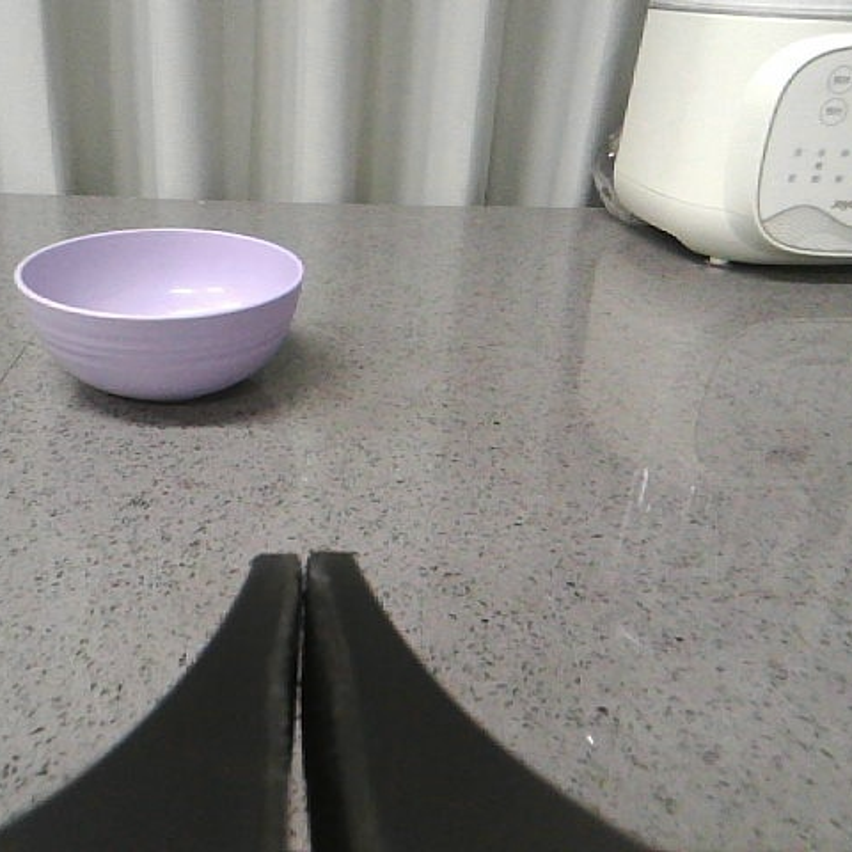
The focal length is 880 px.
Q: Would the hand remain short of the bowl following a 540 mm forward move along its axis? Yes or no?
A: no
Q: Say whether the arm needs to shift left or right to align with the bowl. Tell me briefly.
A: Left!
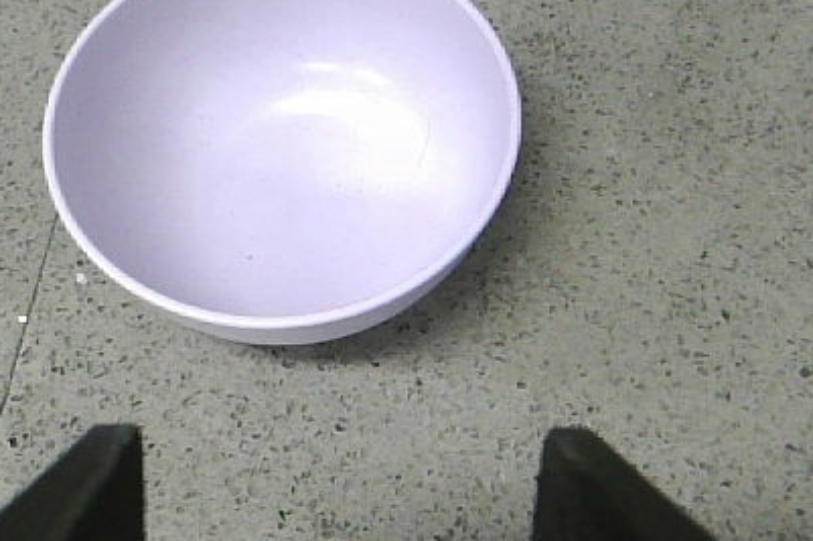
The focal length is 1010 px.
Q: Would the hand remain short of the bowl following a 500 mm forward move along its axis? Yes or no?
A: no
Q: Say whether the arm needs to shift left or right to align with the bowl. Tell me briefly.
A: Left!
